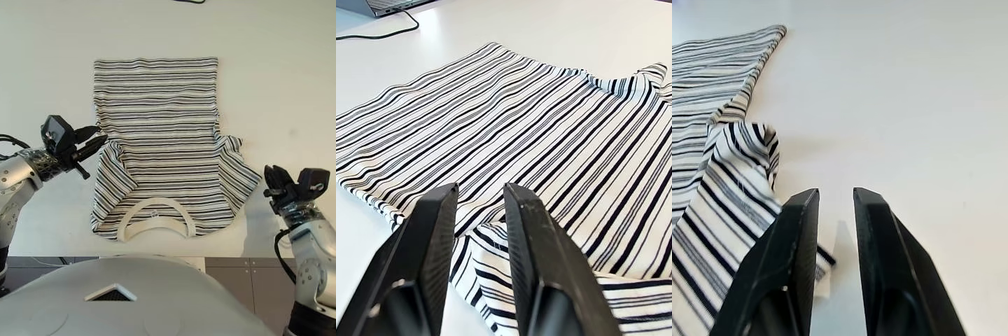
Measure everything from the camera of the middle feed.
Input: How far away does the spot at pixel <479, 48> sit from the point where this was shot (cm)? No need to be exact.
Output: Close to 39 cm.
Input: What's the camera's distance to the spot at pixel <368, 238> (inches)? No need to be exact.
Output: Maybe 6 in.
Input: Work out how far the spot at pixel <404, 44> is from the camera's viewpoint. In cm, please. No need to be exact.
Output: 40 cm, roughly.
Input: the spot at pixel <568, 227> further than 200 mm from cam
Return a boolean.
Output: False
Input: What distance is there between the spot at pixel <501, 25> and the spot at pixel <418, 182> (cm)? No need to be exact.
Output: I get 42 cm.
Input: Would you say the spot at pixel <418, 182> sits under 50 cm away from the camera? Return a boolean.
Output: True
